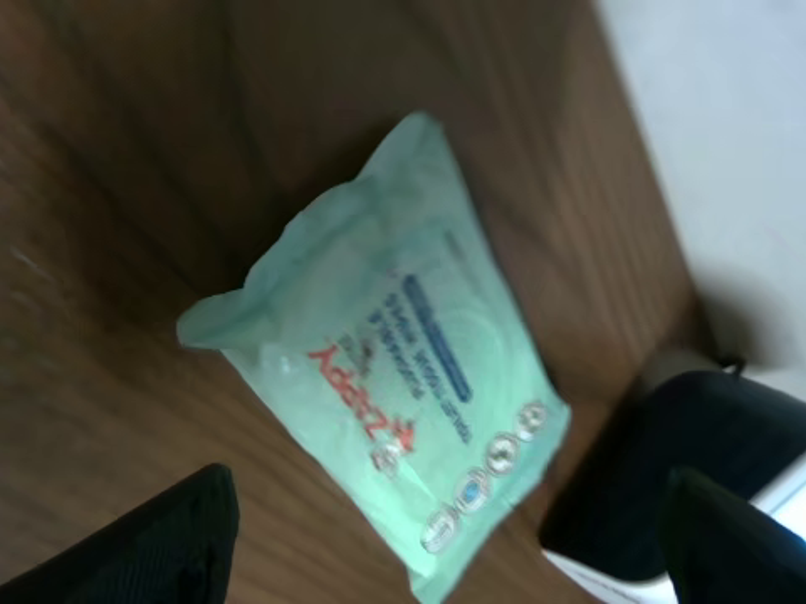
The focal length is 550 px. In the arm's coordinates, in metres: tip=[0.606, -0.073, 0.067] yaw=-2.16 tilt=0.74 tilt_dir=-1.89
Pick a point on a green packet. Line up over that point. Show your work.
Green packet: at (366, 329)
Where the gripper would land: (300, 398)
Error right in the image: about 0.018 m
Error up in the image: about 0.014 m
Image right, in the arm's axes = (cos(yaw), sin(yaw)) = (cos(-2.16), sin(-2.16)) = (-0.556, -0.831)
Image up, in the arm's axes = (-sin(yaw), cos(yaw)) = (0.831, -0.556)
Move = error right * image right + error up * image up = 0.018 * (-0.556, -0.831) + 0.014 * (0.831, -0.556) = (0.002, -0.023) m
New position = tip + move = (0.606, -0.073) + (0.002, -0.023) = (0.608, -0.096) m
Distance to move = sqrt(0.002^2 + (-0.023)^2) = 0.023 m
Lined up before the move (within 0.02 m)? 0.023 >= 0.02, so no
